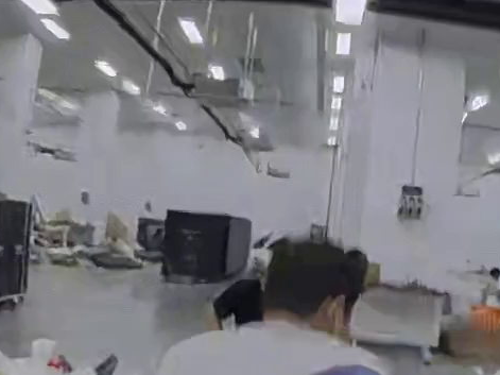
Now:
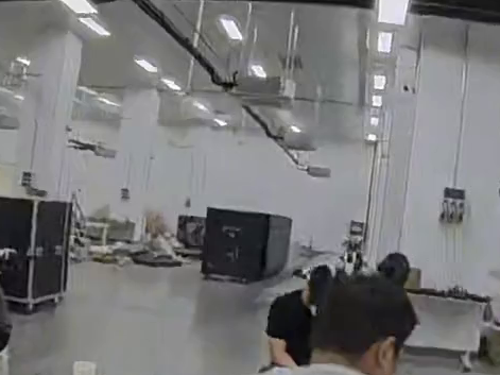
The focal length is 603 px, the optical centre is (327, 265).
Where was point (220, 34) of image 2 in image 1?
[179, 35]
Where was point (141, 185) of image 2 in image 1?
[101, 188]
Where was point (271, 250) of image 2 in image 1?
[230, 252]
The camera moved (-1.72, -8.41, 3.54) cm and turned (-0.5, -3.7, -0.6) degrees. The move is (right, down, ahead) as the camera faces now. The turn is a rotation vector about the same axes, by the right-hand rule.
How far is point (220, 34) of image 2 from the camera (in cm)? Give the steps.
Same point in image 1: (179, 35)
Lens distortion: too large to triangulate
Estimated depth ≈ 726.8 cm
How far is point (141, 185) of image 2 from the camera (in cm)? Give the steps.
Same point in image 1: (101, 188)
Lens distortion: too large to triangulate
Estimated depth ≈ 730.8 cm
